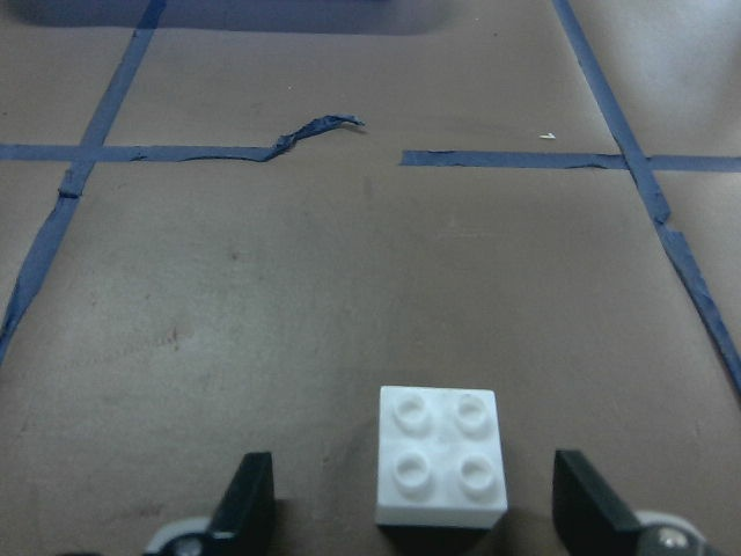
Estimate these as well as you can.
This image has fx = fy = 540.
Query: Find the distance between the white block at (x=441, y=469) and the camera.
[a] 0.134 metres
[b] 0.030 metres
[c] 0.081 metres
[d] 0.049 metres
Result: a
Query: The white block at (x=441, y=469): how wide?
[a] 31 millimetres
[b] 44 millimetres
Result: a
